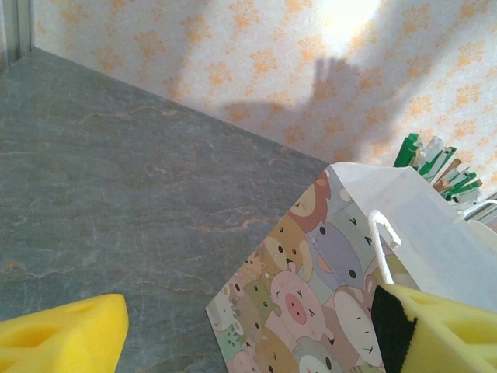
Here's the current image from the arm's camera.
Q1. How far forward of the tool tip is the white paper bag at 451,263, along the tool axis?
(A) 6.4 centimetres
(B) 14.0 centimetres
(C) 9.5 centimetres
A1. (B)

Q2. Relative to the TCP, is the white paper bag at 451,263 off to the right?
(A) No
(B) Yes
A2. (B)

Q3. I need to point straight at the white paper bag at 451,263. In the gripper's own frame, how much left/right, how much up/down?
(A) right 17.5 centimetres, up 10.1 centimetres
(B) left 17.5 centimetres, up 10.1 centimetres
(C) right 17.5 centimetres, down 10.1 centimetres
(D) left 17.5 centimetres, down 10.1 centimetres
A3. (C)

